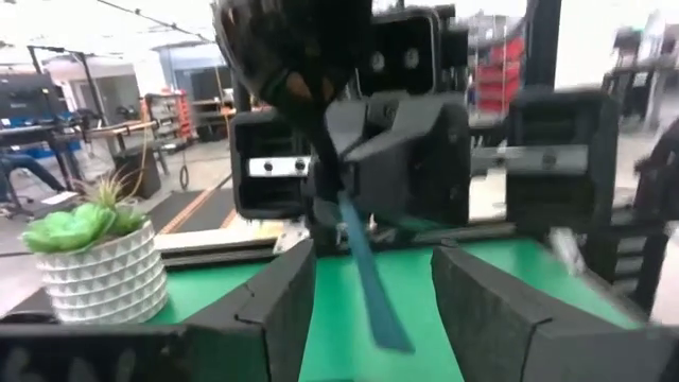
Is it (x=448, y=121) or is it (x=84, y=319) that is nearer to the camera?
(x=448, y=121)

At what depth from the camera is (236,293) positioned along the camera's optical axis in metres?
0.068

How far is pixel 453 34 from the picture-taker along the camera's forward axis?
0.623ft

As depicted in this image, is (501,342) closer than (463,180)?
Yes

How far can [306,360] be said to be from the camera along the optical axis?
1.322 feet

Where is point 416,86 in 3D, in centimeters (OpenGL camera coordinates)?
(4.3, 6.2, -19.8)

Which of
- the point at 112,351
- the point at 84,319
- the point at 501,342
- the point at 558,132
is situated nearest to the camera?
the point at 112,351

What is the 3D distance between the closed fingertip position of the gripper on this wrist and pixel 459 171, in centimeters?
8.8

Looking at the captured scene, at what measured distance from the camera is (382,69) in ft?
0.658

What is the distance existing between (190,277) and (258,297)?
655 mm

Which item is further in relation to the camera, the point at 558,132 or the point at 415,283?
the point at 415,283

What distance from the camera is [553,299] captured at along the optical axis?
67mm

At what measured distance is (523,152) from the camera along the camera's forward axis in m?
0.165

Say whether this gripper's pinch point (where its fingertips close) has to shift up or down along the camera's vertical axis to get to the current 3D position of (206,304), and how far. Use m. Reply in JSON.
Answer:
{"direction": "down", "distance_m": 0.158}

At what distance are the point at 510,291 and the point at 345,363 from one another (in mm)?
367

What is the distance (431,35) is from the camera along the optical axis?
188 millimetres

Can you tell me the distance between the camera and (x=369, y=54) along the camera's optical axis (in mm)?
200

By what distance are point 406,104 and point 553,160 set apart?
7.5 centimetres

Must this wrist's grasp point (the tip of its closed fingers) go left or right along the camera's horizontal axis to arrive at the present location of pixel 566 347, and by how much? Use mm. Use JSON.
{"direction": "right", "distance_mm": 23}

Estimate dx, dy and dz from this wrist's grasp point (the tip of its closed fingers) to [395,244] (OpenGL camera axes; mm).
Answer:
(89, -76, -540)

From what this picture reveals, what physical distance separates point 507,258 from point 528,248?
0.180 ft

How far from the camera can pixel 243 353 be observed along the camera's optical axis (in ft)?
0.157

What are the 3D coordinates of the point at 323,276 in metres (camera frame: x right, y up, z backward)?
(-0.034, -0.141, -0.589)

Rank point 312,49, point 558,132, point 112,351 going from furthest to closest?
point 558,132 > point 312,49 > point 112,351

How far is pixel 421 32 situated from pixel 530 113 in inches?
2.89

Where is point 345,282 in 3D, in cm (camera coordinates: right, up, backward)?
(0.4, -14.5, -56.2)

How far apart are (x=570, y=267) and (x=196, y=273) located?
641mm
